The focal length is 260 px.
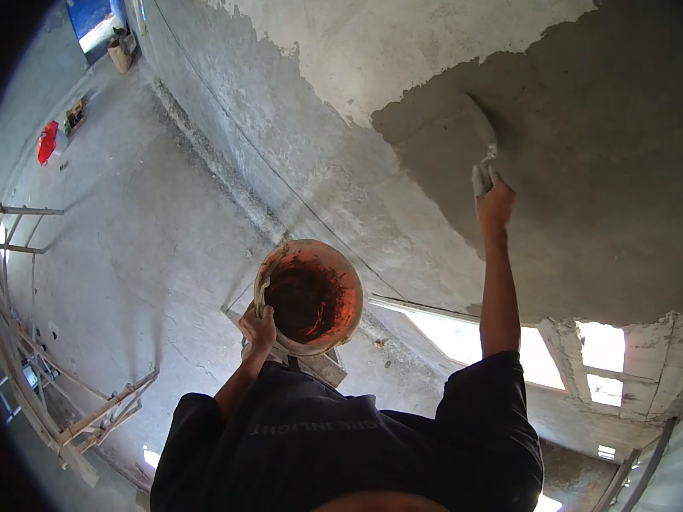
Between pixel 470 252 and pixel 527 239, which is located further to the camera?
pixel 470 252

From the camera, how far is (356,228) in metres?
1.325

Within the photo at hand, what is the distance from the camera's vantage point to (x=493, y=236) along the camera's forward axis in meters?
0.402

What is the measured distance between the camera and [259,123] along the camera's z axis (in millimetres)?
1188

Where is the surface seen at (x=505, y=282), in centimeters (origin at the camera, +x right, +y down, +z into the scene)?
(27.7, 4.6, 38.5)

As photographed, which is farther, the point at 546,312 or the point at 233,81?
the point at 233,81

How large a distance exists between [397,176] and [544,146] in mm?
487

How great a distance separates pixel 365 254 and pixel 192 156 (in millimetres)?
2074

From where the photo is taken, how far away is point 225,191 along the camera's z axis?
2418 mm

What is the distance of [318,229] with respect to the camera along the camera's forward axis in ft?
5.842

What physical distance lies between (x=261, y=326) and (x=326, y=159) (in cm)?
73.9

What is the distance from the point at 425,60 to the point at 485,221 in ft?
1.156

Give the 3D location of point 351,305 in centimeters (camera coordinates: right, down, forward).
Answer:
(2.8, 13.9, 72.6)

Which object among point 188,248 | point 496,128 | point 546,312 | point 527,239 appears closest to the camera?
point 496,128

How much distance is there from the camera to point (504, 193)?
1.283ft

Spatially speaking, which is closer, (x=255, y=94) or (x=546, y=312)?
(x=546, y=312)

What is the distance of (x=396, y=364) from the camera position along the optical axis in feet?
9.611

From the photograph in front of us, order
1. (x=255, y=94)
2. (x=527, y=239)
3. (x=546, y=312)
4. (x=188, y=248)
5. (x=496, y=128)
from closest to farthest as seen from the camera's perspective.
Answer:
(x=496, y=128), (x=527, y=239), (x=546, y=312), (x=255, y=94), (x=188, y=248)

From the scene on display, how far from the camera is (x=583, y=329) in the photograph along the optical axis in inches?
25.84

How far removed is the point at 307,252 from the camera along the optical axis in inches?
27.53

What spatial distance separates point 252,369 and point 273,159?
4.015 feet

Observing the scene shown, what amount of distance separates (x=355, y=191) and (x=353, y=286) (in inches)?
19.15

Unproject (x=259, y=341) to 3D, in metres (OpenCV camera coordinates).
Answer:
(-0.179, 0.181, 0.526)
